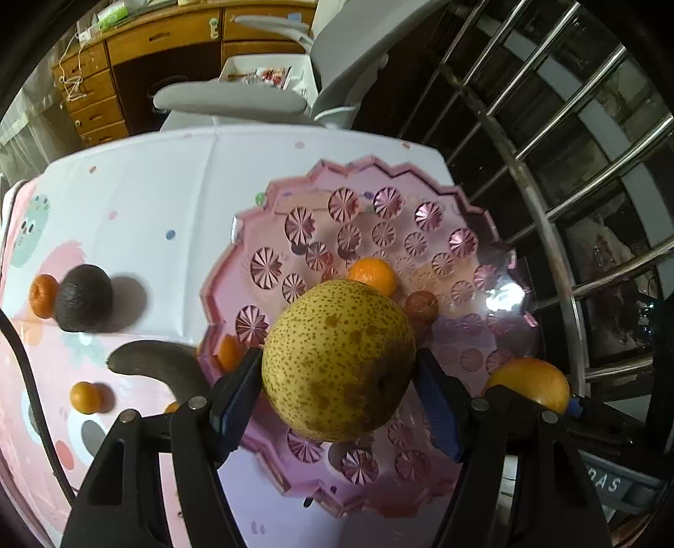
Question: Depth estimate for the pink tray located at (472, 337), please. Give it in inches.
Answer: 8.8 in

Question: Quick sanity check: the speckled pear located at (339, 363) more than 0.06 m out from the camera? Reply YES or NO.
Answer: YES

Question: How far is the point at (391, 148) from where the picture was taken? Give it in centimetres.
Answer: 31.2 cm

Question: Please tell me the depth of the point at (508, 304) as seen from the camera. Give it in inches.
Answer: 8.2 in

